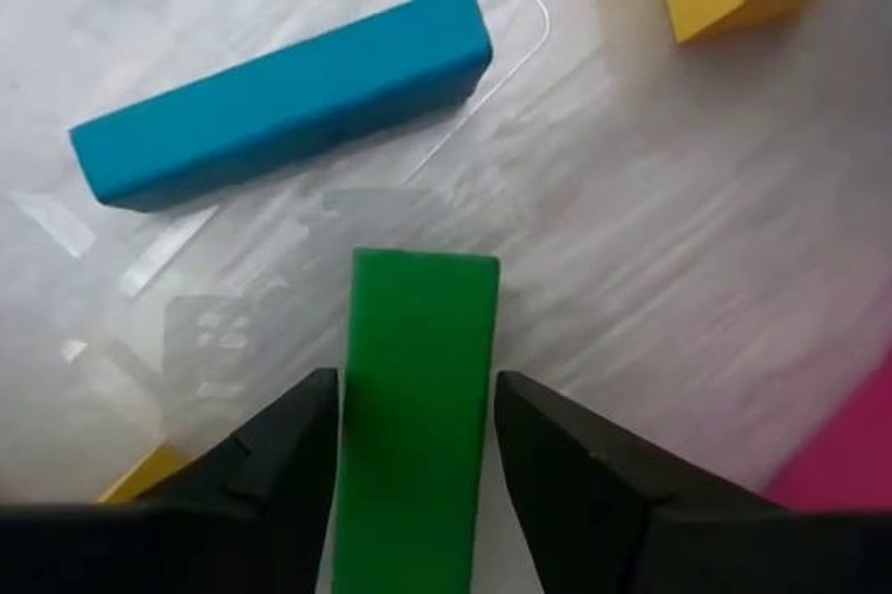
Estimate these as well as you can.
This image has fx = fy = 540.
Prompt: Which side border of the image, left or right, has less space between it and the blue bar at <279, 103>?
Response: Left.

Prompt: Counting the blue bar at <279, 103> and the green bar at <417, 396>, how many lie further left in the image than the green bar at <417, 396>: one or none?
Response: One.

